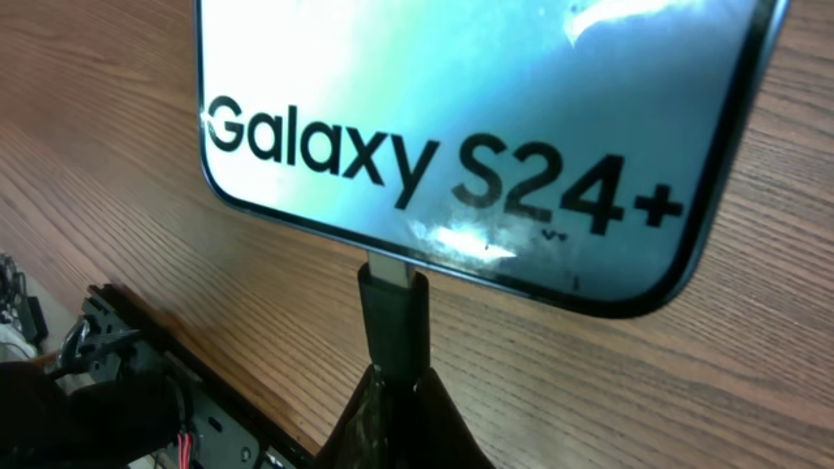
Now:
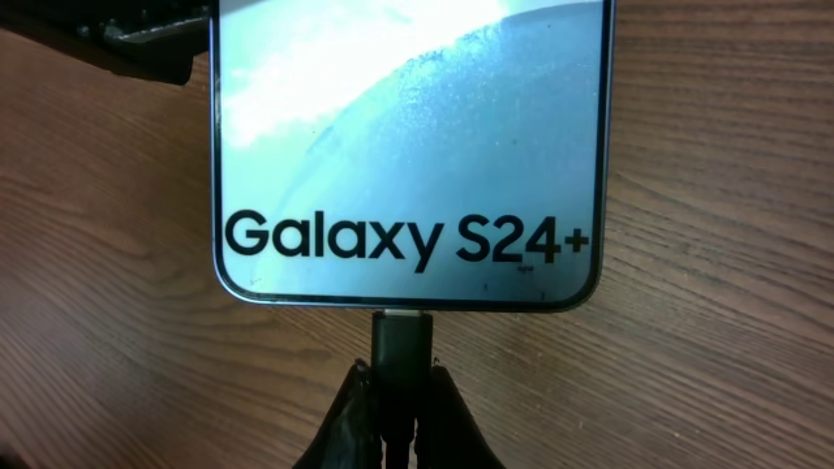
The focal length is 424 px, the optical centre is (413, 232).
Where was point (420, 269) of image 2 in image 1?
moved
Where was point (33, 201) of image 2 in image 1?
[103, 72]
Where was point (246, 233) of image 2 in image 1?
moved
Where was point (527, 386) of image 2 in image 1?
hidden
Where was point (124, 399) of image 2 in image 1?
[202, 237]
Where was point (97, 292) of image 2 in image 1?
[169, 150]
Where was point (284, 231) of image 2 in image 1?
moved
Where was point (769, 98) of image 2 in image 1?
out of view
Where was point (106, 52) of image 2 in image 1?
moved
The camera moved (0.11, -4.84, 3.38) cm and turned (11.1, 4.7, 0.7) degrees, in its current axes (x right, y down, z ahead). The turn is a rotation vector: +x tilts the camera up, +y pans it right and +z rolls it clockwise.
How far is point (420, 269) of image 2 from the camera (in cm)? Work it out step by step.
Same point in image 1: it moved, so can't triangulate
Estimated depth ≈ 7.5 cm
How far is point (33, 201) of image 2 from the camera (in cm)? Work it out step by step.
Same point in image 1: (103, 72)
Lens distortion: small
With the camera's turn undone = (103, 72) rotated by (-11.1, -4.7, -0.7) degrees = (63, 157)
Shift in y = 157 − 201 = -44 px
Pixels from centre = 157 − 232 = -75 px
Depth = (focal length × move down − pixels from centre × move ahead) / shift = (424 × (-4.84) − (-75) × 3.38) / (-44) = (-2052.16 − (-253.5)) / (-44) = -1798.66 / (-44) = 40.9 cm
